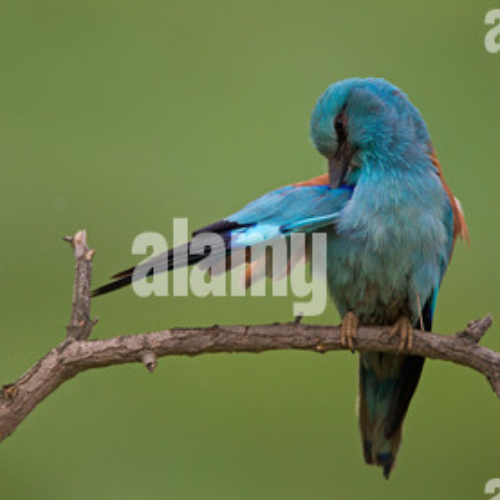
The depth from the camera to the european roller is 1.002 m.
